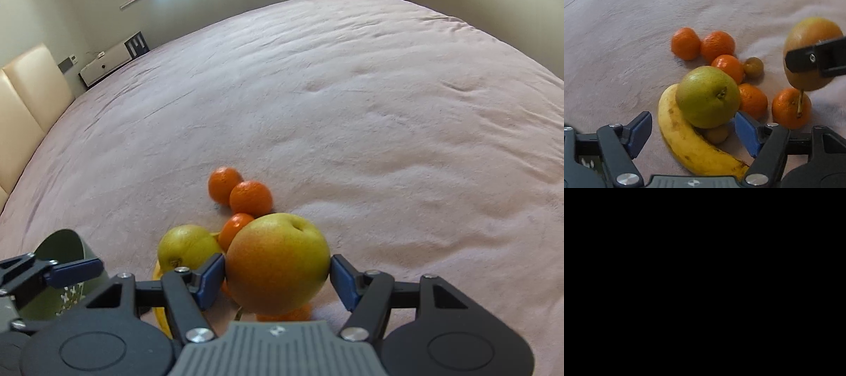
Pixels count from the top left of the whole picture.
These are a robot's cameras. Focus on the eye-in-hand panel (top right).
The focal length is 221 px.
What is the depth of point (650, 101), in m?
0.284
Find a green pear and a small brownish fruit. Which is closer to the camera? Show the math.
Green pear: pixel (707, 96), depth ≈ 19.5 cm
Small brownish fruit: pixel (716, 134), depth ≈ 22.3 cm
Compare the depths: 19.5 < 22.3
Closer to the camera: green pear
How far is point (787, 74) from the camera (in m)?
0.182
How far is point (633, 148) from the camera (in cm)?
10.2
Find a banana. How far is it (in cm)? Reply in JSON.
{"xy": [692, 143], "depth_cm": 21.1}
